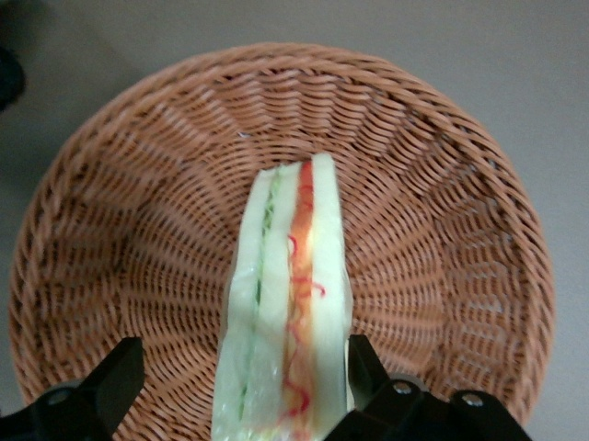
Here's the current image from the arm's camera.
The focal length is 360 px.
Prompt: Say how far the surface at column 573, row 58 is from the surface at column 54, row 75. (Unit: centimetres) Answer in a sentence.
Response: Measured point to point, the surface at column 573, row 58 and the surface at column 54, row 75 are 35.0 centimetres apart.

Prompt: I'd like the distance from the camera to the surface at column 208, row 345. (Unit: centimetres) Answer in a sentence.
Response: The camera sees the surface at column 208, row 345 at a depth of 23.6 centimetres.

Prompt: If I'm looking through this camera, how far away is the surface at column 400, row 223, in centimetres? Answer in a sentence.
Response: The surface at column 400, row 223 sits 23.1 centimetres from the camera.

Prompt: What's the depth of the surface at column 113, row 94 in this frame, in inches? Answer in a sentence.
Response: From where the picture was taken, the surface at column 113, row 94 is about 9.3 inches away.

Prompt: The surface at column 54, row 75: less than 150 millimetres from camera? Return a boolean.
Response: False

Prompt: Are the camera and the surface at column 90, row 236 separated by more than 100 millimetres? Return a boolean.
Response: True

